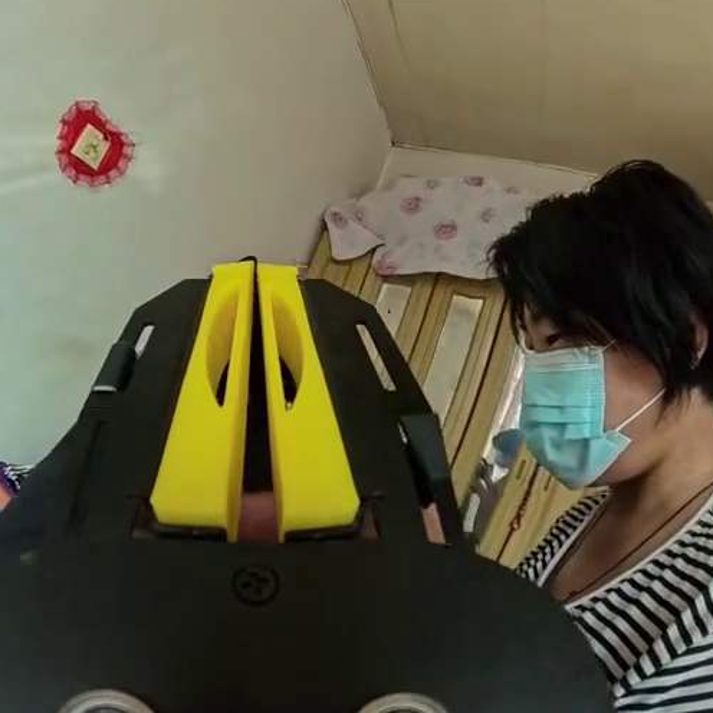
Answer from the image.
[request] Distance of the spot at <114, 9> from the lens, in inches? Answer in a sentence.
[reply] From where the picture was taken, the spot at <114, 9> is about 30.0 in away.
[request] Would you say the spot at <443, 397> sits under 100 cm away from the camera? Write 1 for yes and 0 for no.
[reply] 0
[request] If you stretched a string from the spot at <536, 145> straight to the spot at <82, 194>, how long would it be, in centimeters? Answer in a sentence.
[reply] As the crow flies, the spot at <536, 145> to the spot at <82, 194> is 295.0 cm.
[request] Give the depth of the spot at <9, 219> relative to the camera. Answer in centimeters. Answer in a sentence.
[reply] From where the picture was taken, the spot at <9, 219> is about 78.1 cm away.
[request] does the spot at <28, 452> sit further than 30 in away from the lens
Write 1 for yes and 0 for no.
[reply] 1
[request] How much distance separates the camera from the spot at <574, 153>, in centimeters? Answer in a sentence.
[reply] The depth of the spot at <574, 153> is 251.1 cm.
